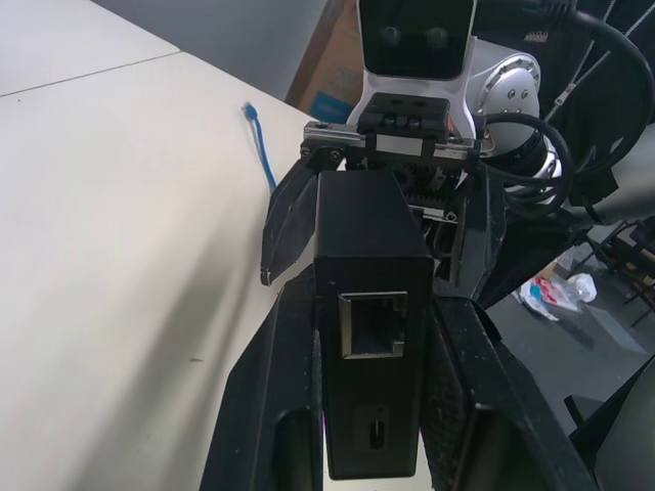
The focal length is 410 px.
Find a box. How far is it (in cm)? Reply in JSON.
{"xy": [368, 338], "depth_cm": 7.6}
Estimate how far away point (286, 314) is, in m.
0.07
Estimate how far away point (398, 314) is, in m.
0.07
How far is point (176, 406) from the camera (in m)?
0.18
